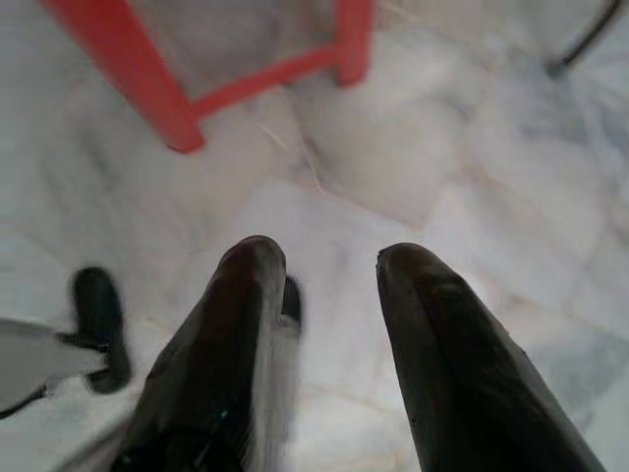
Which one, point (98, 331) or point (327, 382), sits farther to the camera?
point (327, 382)

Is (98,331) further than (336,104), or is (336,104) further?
(336,104)

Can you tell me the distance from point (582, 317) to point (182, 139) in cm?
68.2

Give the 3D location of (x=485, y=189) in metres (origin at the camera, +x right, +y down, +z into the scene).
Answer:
(0.273, -0.065, 0.636)

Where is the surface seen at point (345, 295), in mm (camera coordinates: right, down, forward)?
(50, 103, 630)

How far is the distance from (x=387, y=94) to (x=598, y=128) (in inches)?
13.57

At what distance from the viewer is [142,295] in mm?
628

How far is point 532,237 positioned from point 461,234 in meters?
0.117

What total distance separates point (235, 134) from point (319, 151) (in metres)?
0.134

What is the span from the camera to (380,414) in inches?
24.97

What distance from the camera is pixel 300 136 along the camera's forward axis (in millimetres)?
625

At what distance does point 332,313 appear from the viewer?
62.9 centimetres

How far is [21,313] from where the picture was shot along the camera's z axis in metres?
0.629

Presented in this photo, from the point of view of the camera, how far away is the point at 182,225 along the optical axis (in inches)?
24.56

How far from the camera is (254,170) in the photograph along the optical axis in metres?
0.624

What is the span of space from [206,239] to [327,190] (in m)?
0.204

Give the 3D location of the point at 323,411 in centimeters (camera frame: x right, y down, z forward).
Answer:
(1.6, 28.7, 63.2)

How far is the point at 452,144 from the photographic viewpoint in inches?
24.89

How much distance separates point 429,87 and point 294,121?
0.725 feet

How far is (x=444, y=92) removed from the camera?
24.82 inches
